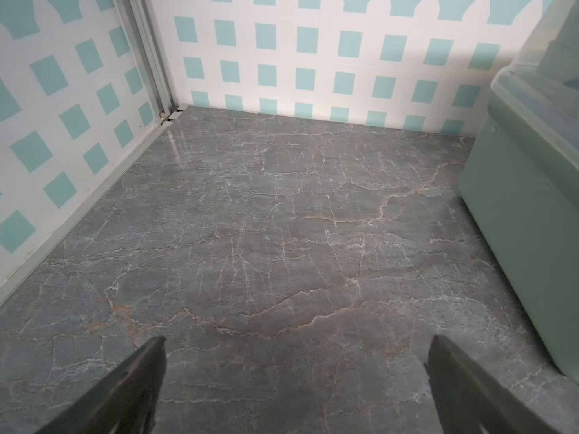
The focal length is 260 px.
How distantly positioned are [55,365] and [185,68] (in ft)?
1.304

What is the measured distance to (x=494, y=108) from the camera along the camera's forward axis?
214 mm

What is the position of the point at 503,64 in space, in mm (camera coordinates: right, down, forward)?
(293, -196, 343)

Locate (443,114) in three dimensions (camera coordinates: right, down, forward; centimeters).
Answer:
(24.2, -15.1, 40.1)

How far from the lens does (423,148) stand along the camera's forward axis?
1.150 ft

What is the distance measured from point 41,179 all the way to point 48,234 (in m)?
0.060

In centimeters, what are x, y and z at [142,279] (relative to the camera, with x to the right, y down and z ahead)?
(-12.1, 4.8, 22.3)

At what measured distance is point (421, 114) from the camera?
1.337ft

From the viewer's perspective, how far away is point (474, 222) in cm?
26.6

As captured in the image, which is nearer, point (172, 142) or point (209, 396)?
point (209, 396)

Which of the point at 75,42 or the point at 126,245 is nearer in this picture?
the point at 126,245

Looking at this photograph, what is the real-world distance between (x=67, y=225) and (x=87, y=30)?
23.2cm

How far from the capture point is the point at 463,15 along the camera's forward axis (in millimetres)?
318

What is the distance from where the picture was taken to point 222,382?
176 millimetres

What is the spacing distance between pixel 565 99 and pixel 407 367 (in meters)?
0.196

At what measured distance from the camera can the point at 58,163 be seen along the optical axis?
1.030 feet

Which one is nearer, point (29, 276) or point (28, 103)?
point (29, 276)

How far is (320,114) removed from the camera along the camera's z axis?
437 mm

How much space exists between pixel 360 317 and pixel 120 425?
0.528 feet

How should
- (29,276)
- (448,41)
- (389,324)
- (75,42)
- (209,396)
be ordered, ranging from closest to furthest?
(209,396) < (389,324) < (29,276) < (75,42) < (448,41)

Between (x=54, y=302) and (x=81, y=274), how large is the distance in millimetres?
24

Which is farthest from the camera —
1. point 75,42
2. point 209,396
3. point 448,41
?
point 448,41

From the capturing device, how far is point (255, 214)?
27.2 cm
